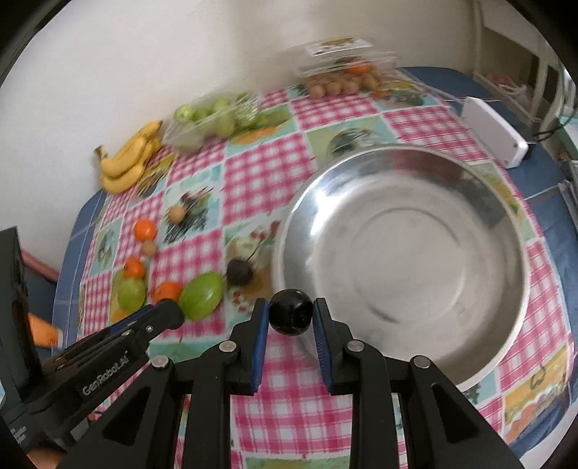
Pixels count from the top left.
3D distance between the point at (269, 228) and the point at (315, 159) (centimetres) ... 10.7
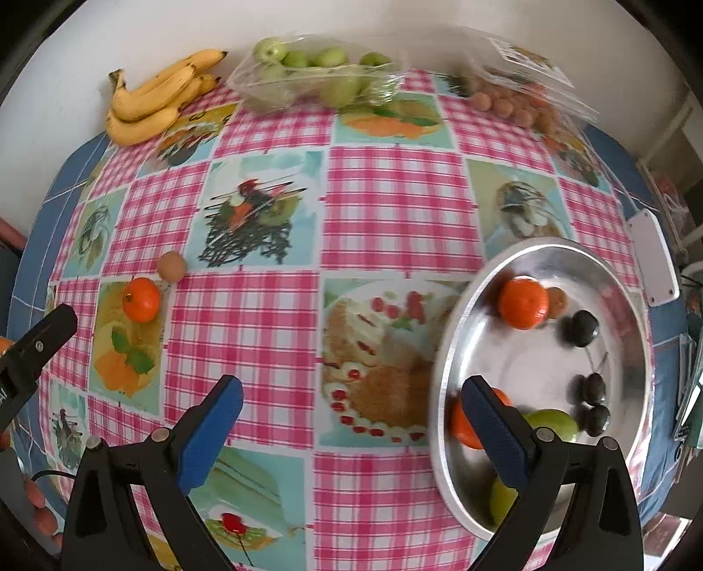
3D distance between the point at (170, 321) and the point at (538, 425) (centimetres) ... 28.0
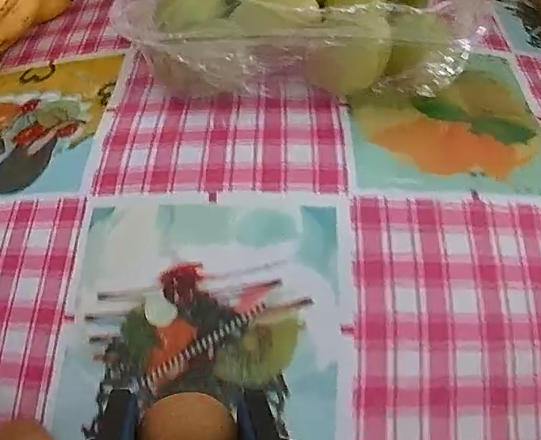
3D distance between the point at (357, 417) and the point at (192, 227) (centimetres) ... 10.8
